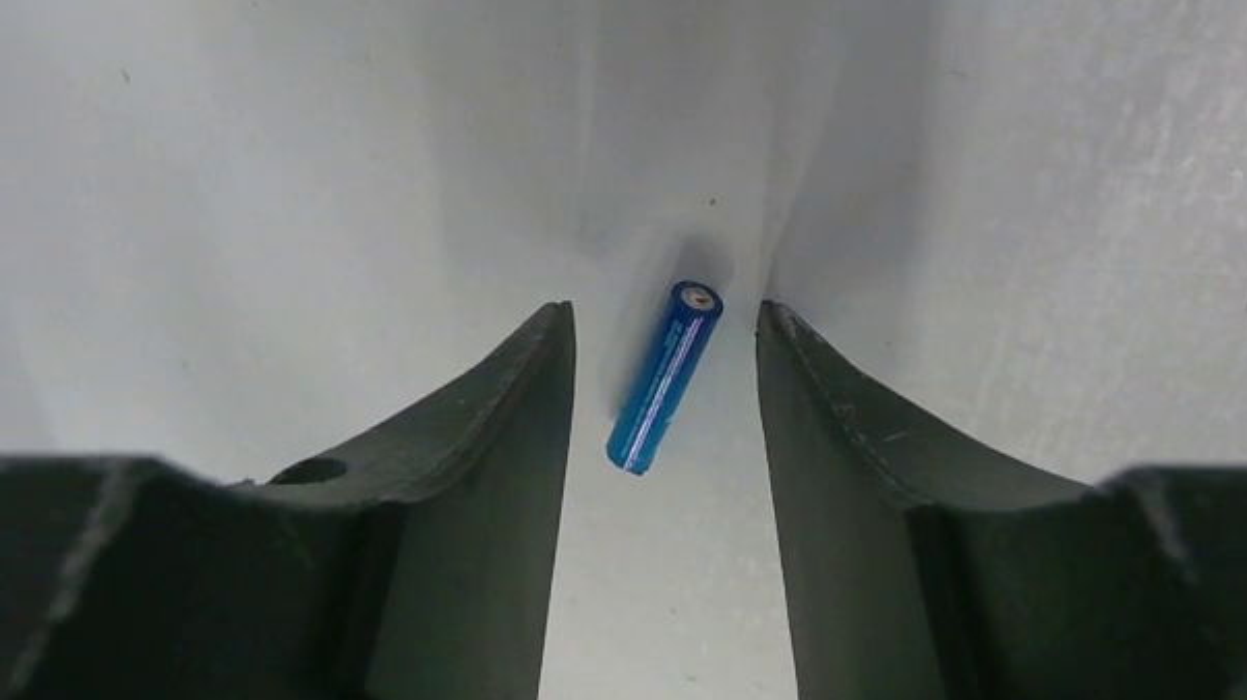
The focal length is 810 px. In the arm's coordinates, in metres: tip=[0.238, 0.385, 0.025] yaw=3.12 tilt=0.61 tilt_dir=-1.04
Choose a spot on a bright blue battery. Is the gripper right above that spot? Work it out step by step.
Bright blue battery: at (692, 313)
Where the gripper would land: (671, 314)
Error right in the picture ≈ 0.005 m
Error up in the picture ≈ 0.001 m
Picture right, in the arm's axes = (cos(yaw), sin(yaw)) = (cos(3.12), sin(3.12)) = (-1.000, 0.022)
Picture up, in the arm's axes = (-sin(yaw), cos(yaw)) = (-0.022, -1.000)
Move = error right · picture right + error up · picture up = 0.005 · (-1.000, 0.022) + 0.001 · (-0.022, -1.000) = (-0.005, -0.001) m
Target = tip + move = (0.238, 0.385) + (-0.005, -0.001) = (0.233, 0.384) m
Length of the move = √((-0.005)² + (-0.001)²) = 0.005 m
Lined up (within 0.02 m)? 0.005 < 0.02, so yes
